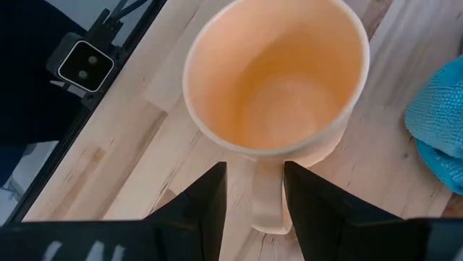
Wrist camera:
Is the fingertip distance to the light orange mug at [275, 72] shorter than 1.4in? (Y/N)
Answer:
N.
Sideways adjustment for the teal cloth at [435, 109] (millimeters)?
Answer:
104mm to the right.
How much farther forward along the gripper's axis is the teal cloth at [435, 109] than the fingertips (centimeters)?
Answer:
Approximately 3.3cm.
